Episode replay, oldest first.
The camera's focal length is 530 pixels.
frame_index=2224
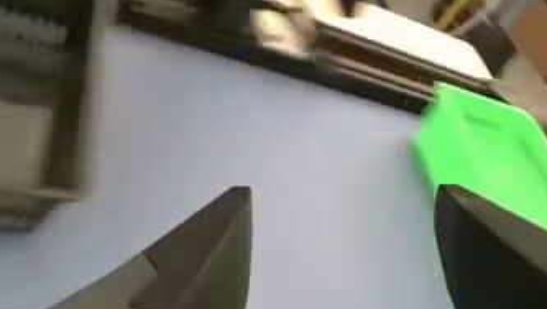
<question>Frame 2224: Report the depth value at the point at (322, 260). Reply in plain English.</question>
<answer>The camera is 32.5 cm from the point at (322, 260).</answer>
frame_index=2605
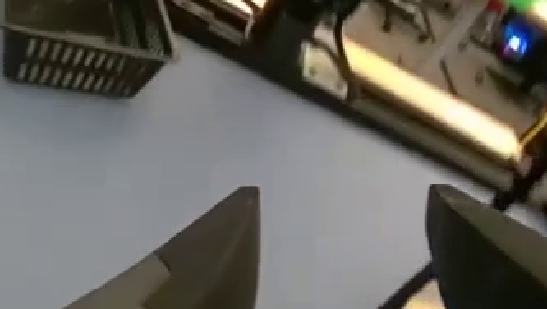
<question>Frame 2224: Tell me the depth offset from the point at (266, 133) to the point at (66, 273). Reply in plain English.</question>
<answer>Around -12.1 cm, I think.</answer>
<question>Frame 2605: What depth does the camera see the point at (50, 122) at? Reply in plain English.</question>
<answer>Looks like 33.8 cm.</answer>
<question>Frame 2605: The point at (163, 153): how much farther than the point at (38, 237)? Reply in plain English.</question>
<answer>Roughly 8.7 cm.</answer>
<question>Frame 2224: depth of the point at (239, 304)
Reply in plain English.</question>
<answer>Roughly 9.2 cm from the viewpoint.</answer>
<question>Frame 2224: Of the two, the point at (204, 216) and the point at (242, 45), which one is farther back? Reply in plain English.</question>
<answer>That's the point at (242, 45).</answer>
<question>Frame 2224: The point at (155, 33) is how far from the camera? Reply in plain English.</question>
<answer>37.2 cm from the camera.</answer>
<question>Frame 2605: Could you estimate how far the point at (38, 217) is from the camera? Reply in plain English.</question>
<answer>I'd estimate 29.2 cm.</answer>
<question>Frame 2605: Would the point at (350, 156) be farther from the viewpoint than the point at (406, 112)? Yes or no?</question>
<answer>No.</answer>
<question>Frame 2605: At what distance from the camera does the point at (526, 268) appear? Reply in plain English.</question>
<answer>I'd say 7.0 cm.</answer>
